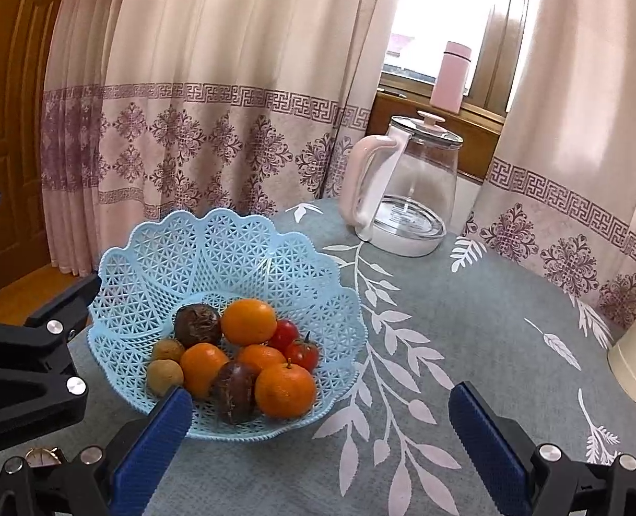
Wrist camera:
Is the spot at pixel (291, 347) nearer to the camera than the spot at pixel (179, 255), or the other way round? the spot at pixel (291, 347)
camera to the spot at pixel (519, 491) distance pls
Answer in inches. around 2.1 in
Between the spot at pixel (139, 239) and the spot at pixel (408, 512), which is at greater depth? the spot at pixel (139, 239)
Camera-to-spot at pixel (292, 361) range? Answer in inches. around 9.0 in
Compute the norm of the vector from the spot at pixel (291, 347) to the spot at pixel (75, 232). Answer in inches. around 55.5 in
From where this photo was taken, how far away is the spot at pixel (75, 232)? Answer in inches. around 44.8 in
